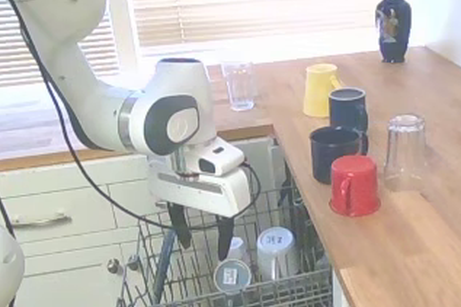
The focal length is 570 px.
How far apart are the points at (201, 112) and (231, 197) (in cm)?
14.1
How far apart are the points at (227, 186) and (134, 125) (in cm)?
18.0
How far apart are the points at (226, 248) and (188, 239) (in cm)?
9.1
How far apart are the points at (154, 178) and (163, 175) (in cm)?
2.1
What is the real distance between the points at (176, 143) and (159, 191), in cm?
20.3
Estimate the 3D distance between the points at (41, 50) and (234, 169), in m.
0.336
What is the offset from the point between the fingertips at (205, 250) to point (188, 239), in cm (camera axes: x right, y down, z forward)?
-3.5, -1.8, 1.7
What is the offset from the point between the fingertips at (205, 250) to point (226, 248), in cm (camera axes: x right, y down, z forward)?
4.1, -1.1, -3.2
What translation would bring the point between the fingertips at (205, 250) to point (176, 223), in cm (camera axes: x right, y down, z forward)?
-5.1, -4.9, -0.2
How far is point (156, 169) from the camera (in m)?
0.983
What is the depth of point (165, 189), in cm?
98.9
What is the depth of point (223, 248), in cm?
97.4
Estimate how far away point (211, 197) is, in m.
0.934
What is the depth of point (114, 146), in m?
0.842
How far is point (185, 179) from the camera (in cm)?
95.7
